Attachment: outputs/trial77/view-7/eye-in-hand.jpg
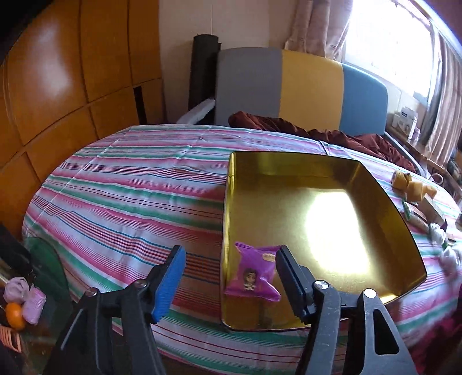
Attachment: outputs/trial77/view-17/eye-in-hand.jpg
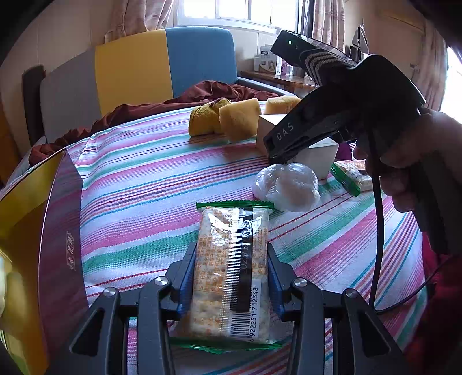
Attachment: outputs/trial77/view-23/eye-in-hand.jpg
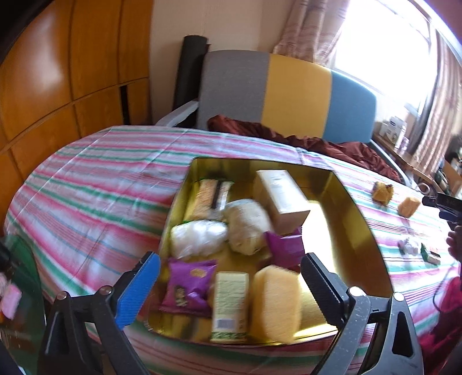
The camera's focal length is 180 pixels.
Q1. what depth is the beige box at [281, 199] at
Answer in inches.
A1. 9.1 inches.

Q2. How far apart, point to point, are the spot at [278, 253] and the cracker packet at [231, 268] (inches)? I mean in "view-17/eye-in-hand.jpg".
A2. 1.9 inches.

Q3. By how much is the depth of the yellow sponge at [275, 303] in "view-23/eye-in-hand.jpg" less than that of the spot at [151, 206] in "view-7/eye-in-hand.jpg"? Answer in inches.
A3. 6.3 inches.

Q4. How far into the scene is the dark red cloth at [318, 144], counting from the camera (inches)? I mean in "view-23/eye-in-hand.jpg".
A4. 19.5 inches.

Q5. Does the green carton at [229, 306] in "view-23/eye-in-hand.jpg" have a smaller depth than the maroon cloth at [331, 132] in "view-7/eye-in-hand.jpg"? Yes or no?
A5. Yes.

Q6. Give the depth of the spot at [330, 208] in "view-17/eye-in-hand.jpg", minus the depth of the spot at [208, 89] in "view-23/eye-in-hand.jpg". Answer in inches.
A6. -28.0 inches.

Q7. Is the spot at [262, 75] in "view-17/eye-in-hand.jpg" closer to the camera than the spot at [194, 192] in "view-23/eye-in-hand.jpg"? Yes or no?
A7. No.

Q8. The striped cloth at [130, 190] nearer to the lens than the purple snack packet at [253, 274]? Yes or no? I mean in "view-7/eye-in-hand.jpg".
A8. No.

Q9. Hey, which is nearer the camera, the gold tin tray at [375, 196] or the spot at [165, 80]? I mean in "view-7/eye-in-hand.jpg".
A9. The gold tin tray at [375, 196].

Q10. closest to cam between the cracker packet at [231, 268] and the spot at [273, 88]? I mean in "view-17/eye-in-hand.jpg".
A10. The cracker packet at [231, 268].

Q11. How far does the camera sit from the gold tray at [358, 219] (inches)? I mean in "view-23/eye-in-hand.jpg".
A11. 9.0 inches.

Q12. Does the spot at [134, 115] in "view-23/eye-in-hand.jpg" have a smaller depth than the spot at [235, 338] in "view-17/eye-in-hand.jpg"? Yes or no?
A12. No.

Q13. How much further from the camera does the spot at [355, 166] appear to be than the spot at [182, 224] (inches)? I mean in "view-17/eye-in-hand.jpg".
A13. 2.0 inches.

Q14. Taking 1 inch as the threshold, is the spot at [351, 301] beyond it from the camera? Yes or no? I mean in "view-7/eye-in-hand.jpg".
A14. Yes.

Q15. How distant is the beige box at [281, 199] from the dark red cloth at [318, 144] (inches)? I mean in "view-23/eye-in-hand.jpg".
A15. 15.1 inches.

